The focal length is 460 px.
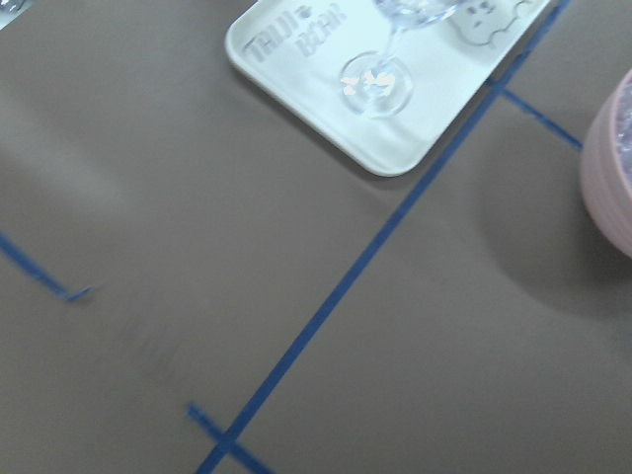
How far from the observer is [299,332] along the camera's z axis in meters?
0.38

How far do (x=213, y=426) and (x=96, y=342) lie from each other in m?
0.11

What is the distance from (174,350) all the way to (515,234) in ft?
1.03

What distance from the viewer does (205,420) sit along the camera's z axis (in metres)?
0.35

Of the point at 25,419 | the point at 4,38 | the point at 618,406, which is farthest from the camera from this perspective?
the point at 4,38

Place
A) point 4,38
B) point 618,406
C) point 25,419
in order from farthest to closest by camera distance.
point 4,38
point 618,406
point 25,419

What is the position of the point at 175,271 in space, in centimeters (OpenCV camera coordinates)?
(-11.6, 2.6, 37.9)

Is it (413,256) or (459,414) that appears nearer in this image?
(459,414)

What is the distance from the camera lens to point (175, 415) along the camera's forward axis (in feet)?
1.14

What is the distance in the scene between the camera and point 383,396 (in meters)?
0.37

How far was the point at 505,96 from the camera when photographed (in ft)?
1.51

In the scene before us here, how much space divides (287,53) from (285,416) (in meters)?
0.33

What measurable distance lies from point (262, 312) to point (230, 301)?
0.090 ft

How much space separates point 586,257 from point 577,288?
33 millimetres

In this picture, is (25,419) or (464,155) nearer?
(25,419)

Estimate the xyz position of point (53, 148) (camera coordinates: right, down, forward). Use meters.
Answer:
(-0.228, -0.079, 0.398)

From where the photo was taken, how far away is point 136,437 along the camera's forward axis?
0.34m

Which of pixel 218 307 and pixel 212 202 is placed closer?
pixel 218 307

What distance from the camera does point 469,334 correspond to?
1.278 ft

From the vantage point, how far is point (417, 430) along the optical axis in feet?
1.19

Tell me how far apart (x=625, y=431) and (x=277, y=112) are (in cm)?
40.7

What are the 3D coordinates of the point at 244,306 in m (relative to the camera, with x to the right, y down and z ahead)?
(-0.059, 0.055, 0.376)

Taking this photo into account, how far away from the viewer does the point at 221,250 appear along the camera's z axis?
387 mm
